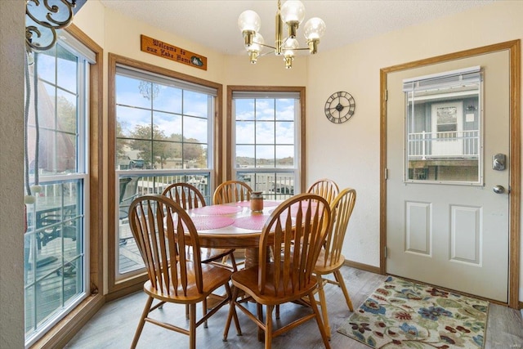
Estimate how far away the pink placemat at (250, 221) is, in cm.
165.1
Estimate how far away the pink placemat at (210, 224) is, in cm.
167.2
